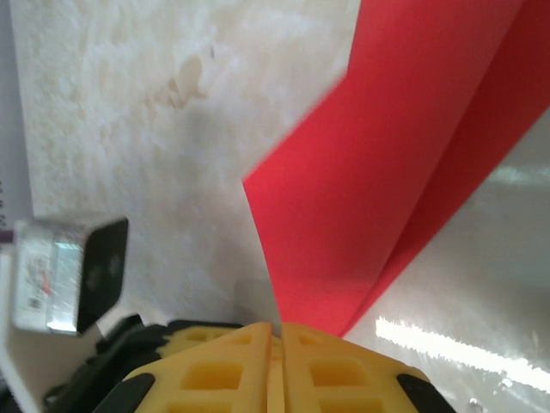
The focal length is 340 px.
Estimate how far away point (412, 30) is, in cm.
9.4
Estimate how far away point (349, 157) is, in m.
0.114
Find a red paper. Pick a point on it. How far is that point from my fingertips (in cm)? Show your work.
Where the fingertips would meet: at (277, 337), depth ~ 9.3 cm
Red paper: at (335, 194), depth ~ 12.0 cm
Forward = object depth - fingertip depth = 12.0 - 9.3 = 2.7 cm
Right of the fingertips ~ 2.1 cm
Down from the fingertips ~ -4.1 cm
Total distance = sqrt(forward**2 + right**2 + down**2) = sqrt(2.7**2 + 2.1**2 + (-4.1)**2) = 5.3 cm
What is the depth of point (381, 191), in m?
0.107
